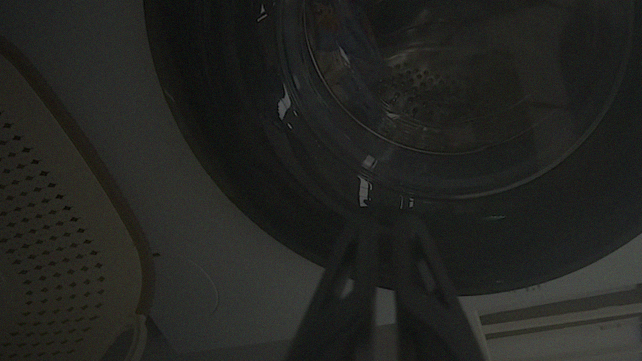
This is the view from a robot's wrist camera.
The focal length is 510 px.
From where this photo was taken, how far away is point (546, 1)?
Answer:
14.8 inches.
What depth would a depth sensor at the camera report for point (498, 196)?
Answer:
17.7 inches.
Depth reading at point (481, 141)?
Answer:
17.4 inches.
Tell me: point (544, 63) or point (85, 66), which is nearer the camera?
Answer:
Point (544, 63).
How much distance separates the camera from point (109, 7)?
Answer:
17.8 inches.
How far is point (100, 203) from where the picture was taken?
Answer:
19.2 inches.
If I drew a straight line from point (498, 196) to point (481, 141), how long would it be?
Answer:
2.1 inches.
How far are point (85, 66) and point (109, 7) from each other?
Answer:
2.7 inches.
